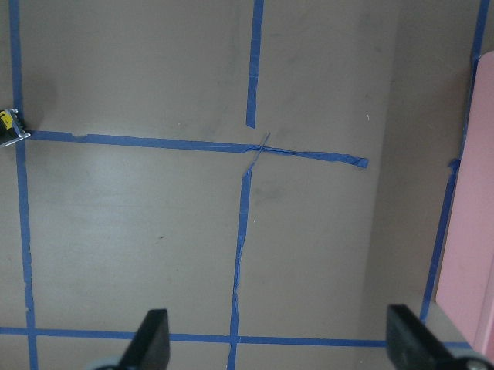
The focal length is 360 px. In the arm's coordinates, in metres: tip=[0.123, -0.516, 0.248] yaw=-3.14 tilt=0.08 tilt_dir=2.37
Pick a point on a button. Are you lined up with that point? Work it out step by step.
Button: pixel (8, 125)
Spot straight below the gripper: (248, 202)
Gap right in the picture ≈ -0.232 m
Gap up in the picture ≈ 0.092 m
Picture right, in the arm's axes = (cos(yaw), sin(yaw)) = (cos(-3.14), sin(-3.14)) = (-1.000, -0.002)
Picture up, in the arm's axes = (-sin(yaw), cos(yaw)) = (0.002, -1.000)
Move = gap right * picture right + gap up * picture up = -0.232 * (-1.000, -0.002) + 0.092 * (0.002, -1.000) = (0.232, -0.092) m
Target = tip + move = (0.123, -0.516) + (0.232, -0.092) = (0.355, -0.608) m
Distance to move = sqrt(0.232^2 + (-0.092)^2) = 0.250 m
Lined up (within 0.02 m)? 0.250 >= 0.02, so no
